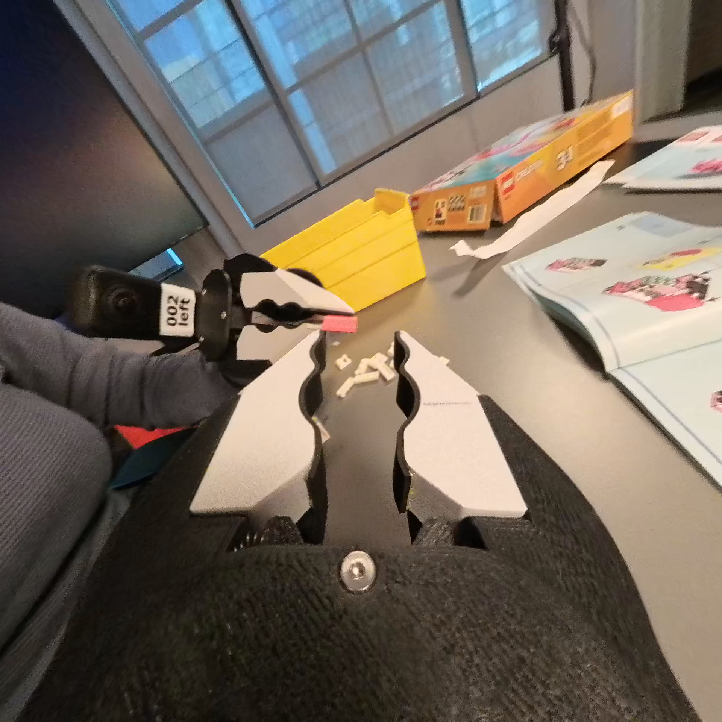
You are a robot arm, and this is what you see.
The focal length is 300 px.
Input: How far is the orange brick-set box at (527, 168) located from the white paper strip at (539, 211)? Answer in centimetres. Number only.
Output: 7.1
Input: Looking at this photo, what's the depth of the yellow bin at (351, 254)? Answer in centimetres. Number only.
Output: 36.6
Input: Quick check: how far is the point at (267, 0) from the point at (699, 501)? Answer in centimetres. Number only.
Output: 338.6
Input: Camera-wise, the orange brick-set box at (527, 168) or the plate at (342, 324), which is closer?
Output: plate
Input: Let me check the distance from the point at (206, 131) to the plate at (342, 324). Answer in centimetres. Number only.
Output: 315.7
